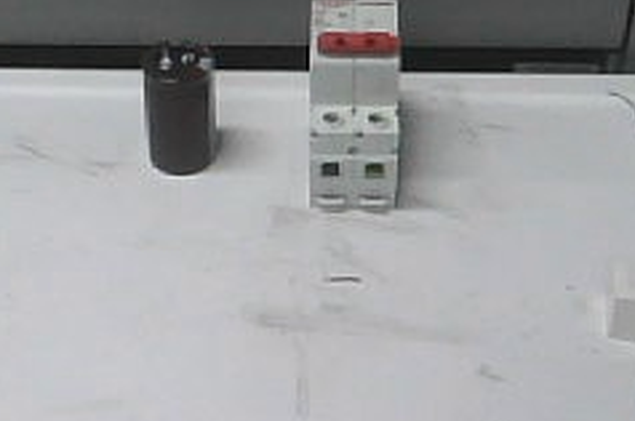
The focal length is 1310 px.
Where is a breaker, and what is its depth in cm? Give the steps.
Location: (350, 54)
Opposite edges: (310, 103), (398, 103)
Apparent span = 398 − 310 = 88 px
True span ≈ 3.5 cm
Distance = focal length × true span ÷ apparent span = 1310 × 3.5 ÷ 88 = 52.1 cm
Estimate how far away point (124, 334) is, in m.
0.49
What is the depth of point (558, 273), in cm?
51.0
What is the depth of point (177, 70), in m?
0.54
